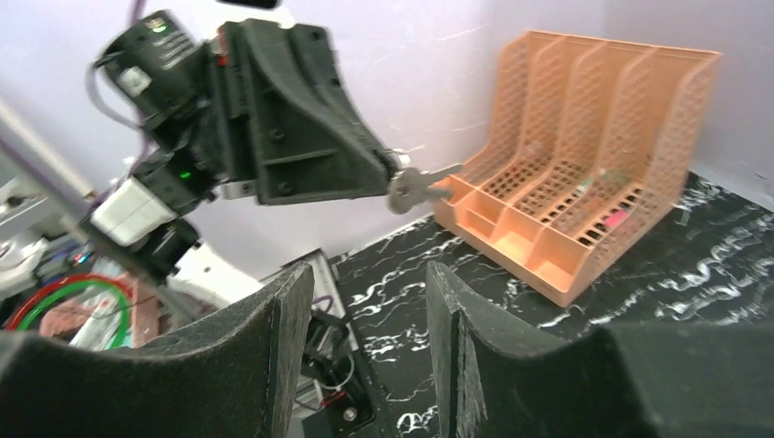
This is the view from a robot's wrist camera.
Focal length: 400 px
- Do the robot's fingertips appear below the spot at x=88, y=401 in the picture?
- No.
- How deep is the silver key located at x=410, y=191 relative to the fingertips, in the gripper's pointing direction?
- About 4.4 centimetres, forward only.
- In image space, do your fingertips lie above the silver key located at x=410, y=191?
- No.
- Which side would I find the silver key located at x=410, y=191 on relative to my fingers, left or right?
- Right, as far as I can tell.
